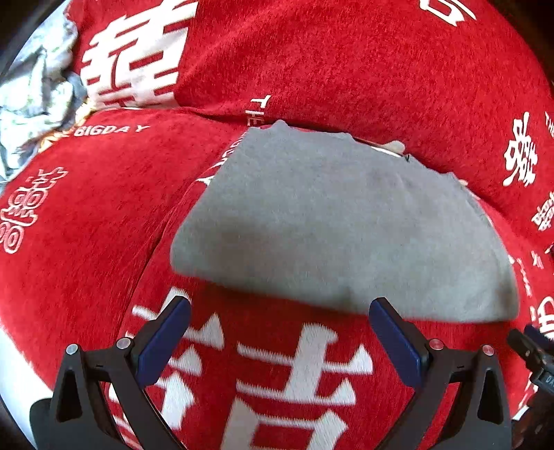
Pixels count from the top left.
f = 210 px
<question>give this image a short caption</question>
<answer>grey folded cloth in front of a gripper</answer>
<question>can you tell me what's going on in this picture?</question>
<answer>a folded grey cloth item lies on red fabric printed with white characters, with dark gripper fingers reaching in from the bottom.</answer>
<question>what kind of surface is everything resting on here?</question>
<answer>a red fabric seat with white characters</answer>
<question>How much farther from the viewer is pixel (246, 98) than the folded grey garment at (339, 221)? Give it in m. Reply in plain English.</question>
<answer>Roughly 0.142 m.</answer>
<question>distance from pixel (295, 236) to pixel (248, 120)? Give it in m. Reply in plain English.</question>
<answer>Around 0.287 m.</answer>
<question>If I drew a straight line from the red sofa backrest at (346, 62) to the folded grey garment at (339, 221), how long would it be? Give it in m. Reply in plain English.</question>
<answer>It comes to 0.258 m.</answer>
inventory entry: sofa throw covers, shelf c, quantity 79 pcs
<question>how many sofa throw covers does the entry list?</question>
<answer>it lists 79 pcs.</answer>
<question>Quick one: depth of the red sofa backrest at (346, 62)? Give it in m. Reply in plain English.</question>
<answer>The red sofa backrest at (346, 62) sits about 0.230 m away.</answer>
